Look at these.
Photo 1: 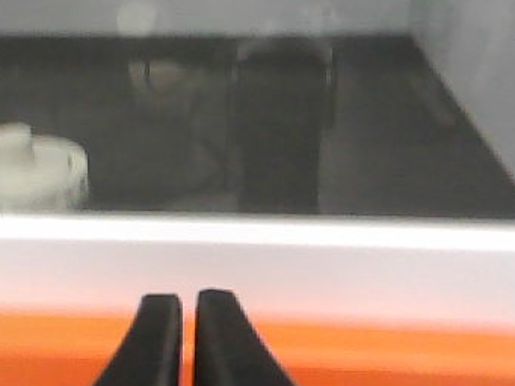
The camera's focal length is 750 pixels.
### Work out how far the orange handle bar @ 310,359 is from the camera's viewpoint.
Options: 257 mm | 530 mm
257 mm

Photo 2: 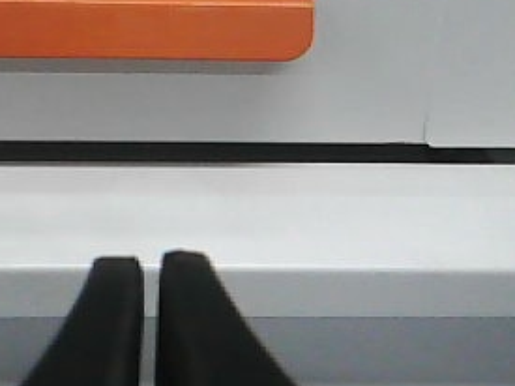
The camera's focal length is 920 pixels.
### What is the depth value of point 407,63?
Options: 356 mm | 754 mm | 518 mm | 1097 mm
356 mm

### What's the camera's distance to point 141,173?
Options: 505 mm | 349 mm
349 mm

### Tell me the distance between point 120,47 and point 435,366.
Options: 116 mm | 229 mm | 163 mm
163 mm

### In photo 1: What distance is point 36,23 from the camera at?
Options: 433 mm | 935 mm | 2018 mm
935 mm

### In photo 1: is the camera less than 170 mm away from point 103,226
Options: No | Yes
No

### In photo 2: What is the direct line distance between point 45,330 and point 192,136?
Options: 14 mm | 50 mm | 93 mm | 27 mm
93 mm

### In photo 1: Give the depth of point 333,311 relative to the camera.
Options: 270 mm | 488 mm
270 mm

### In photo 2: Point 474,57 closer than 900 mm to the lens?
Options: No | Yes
Yes

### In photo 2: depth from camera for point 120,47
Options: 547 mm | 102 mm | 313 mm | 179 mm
313 mm

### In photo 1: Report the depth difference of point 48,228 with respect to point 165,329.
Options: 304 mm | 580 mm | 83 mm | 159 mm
159 mm

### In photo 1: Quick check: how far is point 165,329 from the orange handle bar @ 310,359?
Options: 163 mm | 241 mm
163 mm

